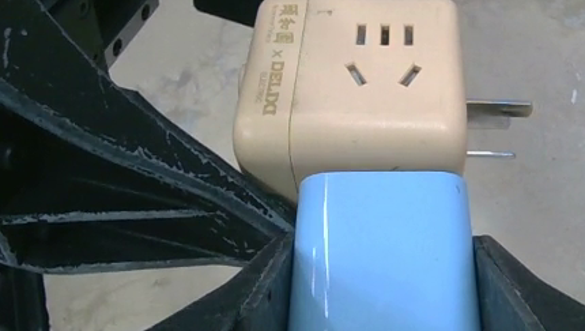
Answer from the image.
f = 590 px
Checking the surface at (540, 224) against the surface at (514, 76), the one with less depth is the surface at (540, 224).
From the camera, the surface at (388, 71) is more distant than the surface at (0, 14) by 0.034 m.
The segment joining the surface at (259, 108) and the surface at (540, 224) has a length of 0.214 m.
The surface at (18, 164) and the surface at (388, 71) sit about 0.090 m from each other.
